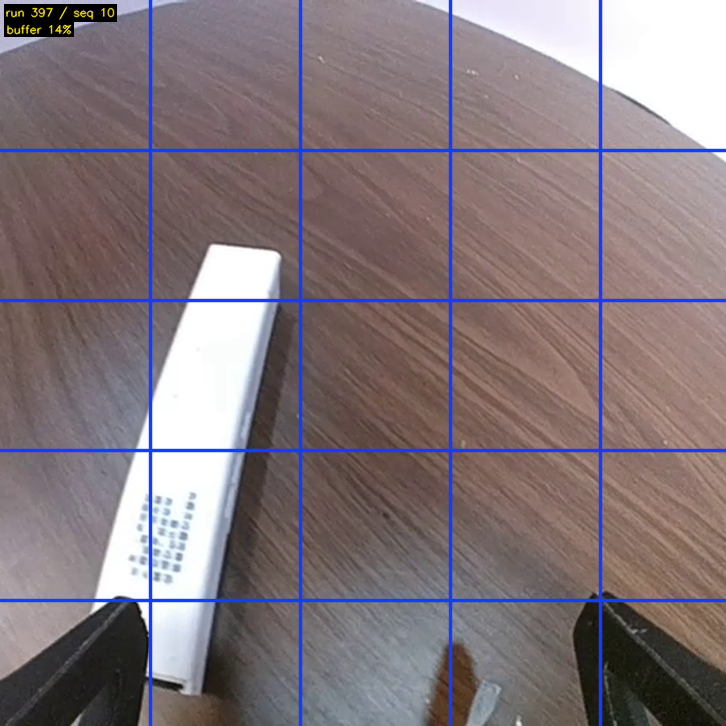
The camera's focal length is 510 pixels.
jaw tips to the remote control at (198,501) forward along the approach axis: 0.042 m
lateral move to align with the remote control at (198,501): Left 0.044 m
